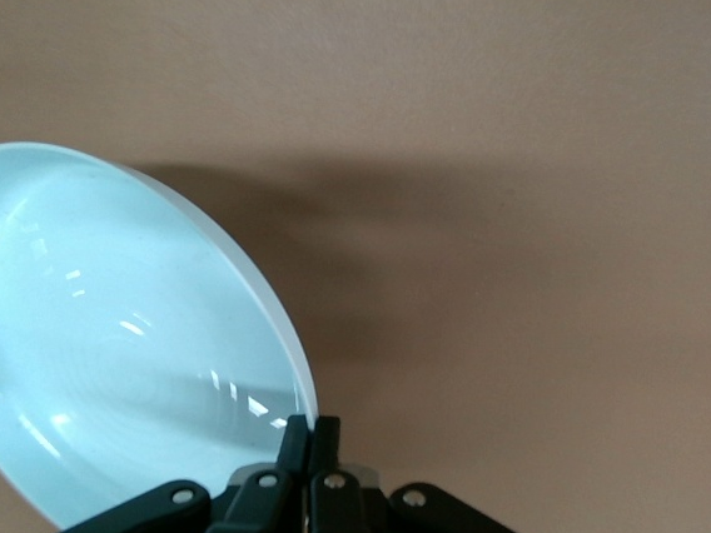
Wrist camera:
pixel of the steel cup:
no steel cup in this image
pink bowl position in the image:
not visible
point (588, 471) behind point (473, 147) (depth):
67 mm
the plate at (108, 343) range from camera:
199 mm
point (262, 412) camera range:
189 mm
